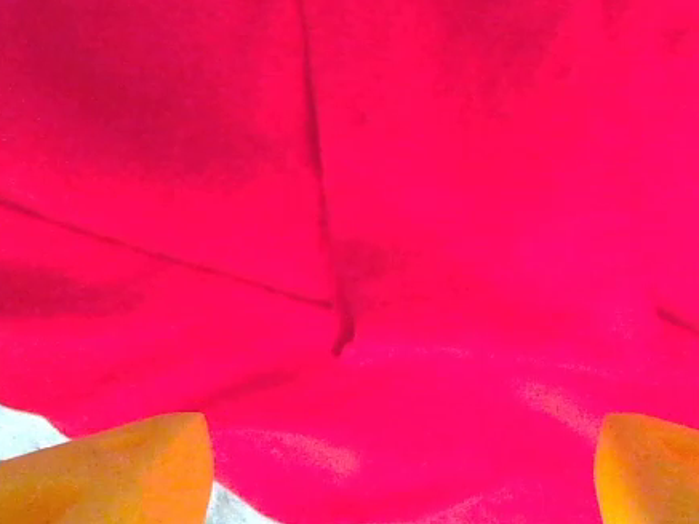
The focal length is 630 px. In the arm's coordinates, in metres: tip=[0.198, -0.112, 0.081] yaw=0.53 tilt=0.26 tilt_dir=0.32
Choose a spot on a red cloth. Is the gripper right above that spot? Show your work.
Red cloth: at (405, 150)
Where the gripper would land: (334, 240)
Error right in the picture ≈ 0.017 m
Error up in the picture ≈ 0.021 m
Picture right, in the arm's axes = (cos(yaw), sin(yaw)) = (cos(0.53), sin(0.53)) = (0.863, 0.506)
Picture up, in the arm's axes = (-sin(yaw), cos(yaw)) = (-0.506, 0.863)
Move = error right × picture right + error up × picture up = 0.017 × (0.863, 0.506) + 0.021 × (-0.506, 0.863) = (0.004, 0.027) m
Goal = tip + move = (0.198, -0.112) + (0.004, 0.027) = (0.202, -0.085) m
Distance to move = √(0.004² + 0.027²) = 0.027 m
Lined up (within 0.02 m)? 0.027 ≥ 0.02, so no
